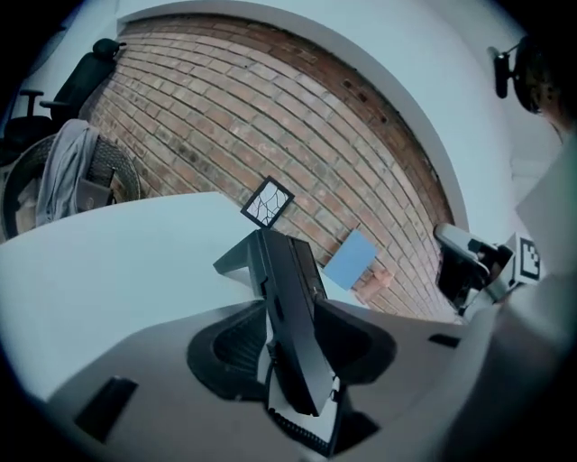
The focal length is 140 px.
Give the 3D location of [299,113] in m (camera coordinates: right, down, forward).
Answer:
(0.030, -0.396, 0.371)

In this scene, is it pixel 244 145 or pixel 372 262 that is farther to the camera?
pixel 372 262

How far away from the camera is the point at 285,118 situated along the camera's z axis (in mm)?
374

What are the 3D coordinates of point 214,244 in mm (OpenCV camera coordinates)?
(-135, 23, 221)

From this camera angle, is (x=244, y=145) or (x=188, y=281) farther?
(x=244, y=145)

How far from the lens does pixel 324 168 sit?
430 mm

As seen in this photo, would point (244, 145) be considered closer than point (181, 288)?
No

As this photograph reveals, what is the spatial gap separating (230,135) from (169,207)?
0.33 m

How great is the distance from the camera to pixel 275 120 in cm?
37.4

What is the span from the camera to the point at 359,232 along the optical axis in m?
0.49

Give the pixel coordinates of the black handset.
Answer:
(295, 339)

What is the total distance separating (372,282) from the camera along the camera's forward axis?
51.5 centimetres

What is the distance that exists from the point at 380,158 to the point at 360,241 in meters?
0.33

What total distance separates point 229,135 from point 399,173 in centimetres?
66.0

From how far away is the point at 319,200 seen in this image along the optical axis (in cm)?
46.1

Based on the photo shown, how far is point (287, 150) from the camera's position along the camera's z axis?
40.7 cm

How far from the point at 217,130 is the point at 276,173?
261mm

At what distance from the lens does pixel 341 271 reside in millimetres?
511
